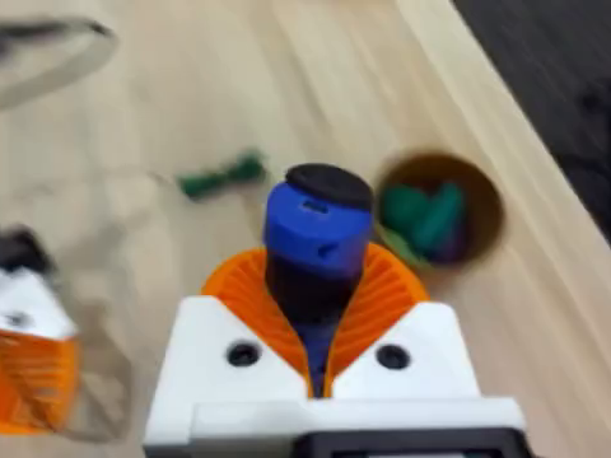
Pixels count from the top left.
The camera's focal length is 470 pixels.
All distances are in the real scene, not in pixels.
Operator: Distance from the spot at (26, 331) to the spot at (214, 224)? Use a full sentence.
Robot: The estimated distance from the spot at (26, 331) to the spot at (214, 224) is 25.4cm.
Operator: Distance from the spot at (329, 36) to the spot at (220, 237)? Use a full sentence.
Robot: The estimated distance from the spot at (329, 36) to the spot at (220, 237) is 33.1cm.
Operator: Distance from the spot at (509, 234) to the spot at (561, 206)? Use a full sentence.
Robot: The estimated distance from the spot at (509, 234) to the spot at (561, 206) is 8.8cm.
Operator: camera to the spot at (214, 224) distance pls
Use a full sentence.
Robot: In this image, the depth of the spot at (214, 224) is roughly 51.8cm.
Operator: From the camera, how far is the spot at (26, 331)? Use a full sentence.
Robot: In camera coordinates, the spot at (26, 331) has a depth of 28.4cm.
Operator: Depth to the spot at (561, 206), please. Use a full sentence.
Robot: Relative to the camera, the spot at (561, 206) sits at a depth of 58.8cm.
